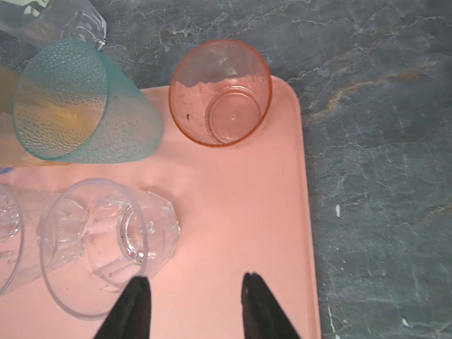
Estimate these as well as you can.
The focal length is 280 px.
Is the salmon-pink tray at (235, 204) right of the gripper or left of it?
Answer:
right
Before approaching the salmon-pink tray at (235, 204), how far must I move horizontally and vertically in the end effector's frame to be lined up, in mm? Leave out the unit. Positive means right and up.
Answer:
[40, -84]
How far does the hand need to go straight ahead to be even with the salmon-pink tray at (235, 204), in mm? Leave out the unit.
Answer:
135
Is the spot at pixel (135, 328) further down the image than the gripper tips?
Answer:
yes
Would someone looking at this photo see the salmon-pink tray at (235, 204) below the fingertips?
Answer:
no
